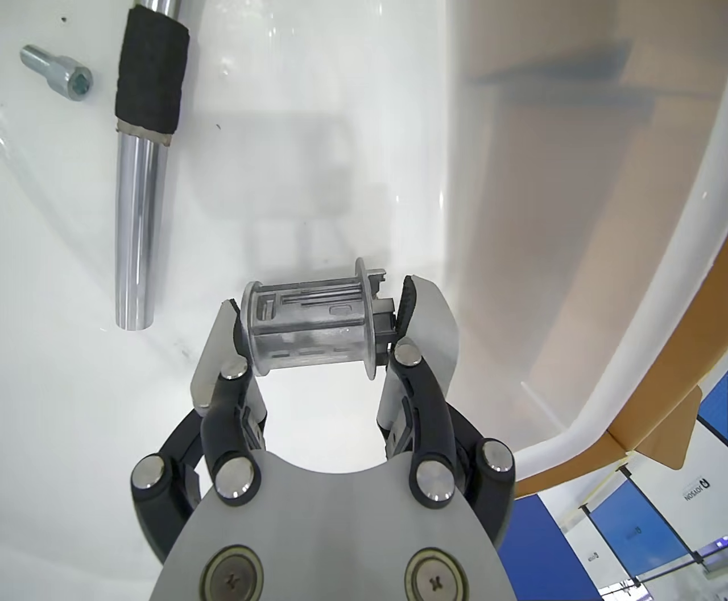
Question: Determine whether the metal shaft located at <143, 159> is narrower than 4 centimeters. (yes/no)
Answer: Yes

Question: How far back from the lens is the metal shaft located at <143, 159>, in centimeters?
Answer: Approximately 10.6 centimeters

